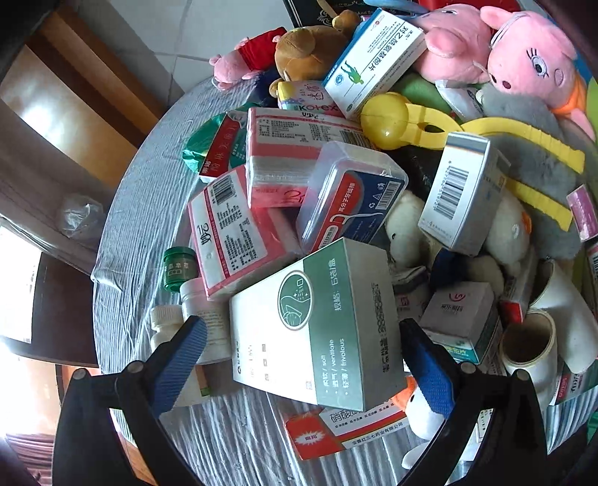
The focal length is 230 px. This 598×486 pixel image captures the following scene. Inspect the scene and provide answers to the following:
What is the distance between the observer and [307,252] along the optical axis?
0.610 feet

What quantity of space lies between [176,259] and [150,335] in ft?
0.400

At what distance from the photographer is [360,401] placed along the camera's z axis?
0.248 feet

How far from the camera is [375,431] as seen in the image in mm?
130

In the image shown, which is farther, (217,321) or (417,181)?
(217,321)

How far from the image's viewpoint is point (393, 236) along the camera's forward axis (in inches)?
6.30

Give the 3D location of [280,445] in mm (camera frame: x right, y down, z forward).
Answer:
(-18, 184, 163)

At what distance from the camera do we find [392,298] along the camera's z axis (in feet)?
0.334

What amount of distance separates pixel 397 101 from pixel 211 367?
308 mm

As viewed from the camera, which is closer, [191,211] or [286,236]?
[286,236]

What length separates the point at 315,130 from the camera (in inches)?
6.74

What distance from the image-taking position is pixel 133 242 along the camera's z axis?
326mm

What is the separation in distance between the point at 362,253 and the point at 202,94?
620 mm

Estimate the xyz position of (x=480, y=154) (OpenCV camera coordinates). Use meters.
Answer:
(0.088, -0.048, 0.077)

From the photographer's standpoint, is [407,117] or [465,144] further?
[407,117]

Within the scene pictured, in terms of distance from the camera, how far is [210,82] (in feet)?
1.579

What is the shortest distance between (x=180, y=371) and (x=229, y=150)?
10.02 inches

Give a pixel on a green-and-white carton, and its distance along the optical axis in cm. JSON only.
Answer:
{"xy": [314, 329], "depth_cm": 10.4}
